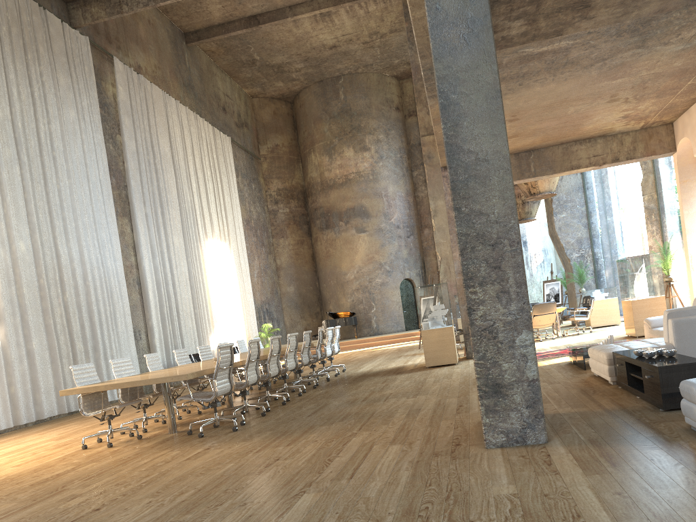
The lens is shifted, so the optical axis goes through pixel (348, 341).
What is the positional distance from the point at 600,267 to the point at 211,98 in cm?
1716

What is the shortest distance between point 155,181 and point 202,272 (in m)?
3.24

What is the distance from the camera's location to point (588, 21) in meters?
4.96

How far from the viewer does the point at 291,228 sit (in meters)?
27.2

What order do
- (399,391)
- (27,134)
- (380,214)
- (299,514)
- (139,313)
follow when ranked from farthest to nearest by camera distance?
(380,214) → (139,313) → (27,134) → (399,391) → (299,514)

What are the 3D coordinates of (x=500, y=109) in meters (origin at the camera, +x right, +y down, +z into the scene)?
(1.09, -1.65, 4.25)

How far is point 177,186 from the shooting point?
1787 centimetres

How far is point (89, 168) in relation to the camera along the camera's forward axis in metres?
13.7

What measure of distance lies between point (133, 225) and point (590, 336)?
11500 millimetres

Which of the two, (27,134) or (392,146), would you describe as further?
(392,146)

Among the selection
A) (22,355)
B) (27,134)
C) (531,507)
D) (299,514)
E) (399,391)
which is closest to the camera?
(531,507)

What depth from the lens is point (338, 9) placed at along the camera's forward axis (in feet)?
66.1

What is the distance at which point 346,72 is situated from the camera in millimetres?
25296

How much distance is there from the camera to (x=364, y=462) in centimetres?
452

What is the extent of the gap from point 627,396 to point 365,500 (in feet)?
10.9

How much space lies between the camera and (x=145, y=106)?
54.2 feet

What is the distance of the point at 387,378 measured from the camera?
34.1ft

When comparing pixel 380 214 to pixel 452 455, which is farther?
pixel 380 214

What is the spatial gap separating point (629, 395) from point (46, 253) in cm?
1086

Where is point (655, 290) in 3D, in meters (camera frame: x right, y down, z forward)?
(27.89, -4.64, 54.16)

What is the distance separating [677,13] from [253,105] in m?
22.8

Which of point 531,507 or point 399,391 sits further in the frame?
point 399,391

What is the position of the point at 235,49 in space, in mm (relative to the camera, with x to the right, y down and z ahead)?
(-4122, -10719, 21889)
